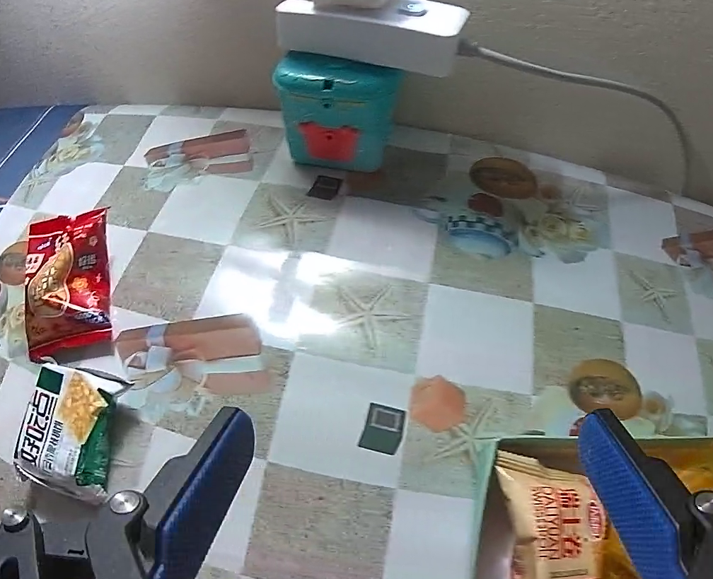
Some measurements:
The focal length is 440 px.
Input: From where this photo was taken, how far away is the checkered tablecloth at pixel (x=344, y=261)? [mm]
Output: About 275 millimeters from the camera.
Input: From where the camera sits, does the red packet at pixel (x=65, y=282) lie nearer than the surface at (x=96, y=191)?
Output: Yes.
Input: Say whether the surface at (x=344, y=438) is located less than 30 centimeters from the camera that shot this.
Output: Yes.
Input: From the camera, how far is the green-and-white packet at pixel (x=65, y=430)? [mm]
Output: Somewhere near 184 millimeters.
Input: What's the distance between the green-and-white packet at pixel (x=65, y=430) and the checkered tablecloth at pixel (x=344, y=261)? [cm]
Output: Estimated: 19.7 centimeters.
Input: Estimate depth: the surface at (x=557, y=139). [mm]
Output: Close to 320 millimeters.
